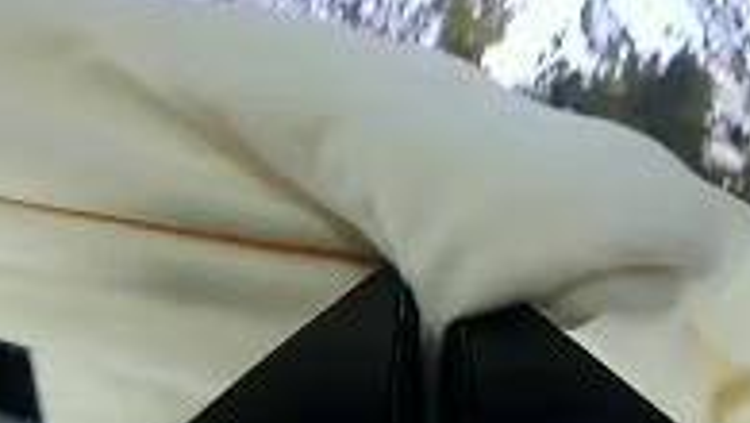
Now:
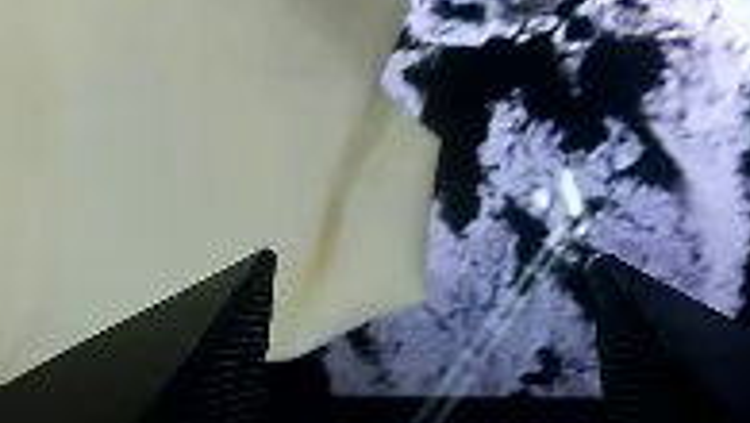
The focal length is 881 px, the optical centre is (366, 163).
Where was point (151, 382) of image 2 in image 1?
on the gripper
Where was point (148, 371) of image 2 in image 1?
on the gripper
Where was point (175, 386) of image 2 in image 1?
on the gripper
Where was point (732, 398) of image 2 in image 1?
on the gripper
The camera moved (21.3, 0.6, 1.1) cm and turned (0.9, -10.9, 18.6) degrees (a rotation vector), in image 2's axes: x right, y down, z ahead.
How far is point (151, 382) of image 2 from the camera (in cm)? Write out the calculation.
Same point in image 1: it moves with the camera, so can't triangulate
Estimated depth ≈ 13.0 cm
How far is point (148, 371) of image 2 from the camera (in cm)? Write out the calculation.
Same point in image 1: it moves with the camera, so can't triangulate
Estimated depth ≈ 12.9 cm
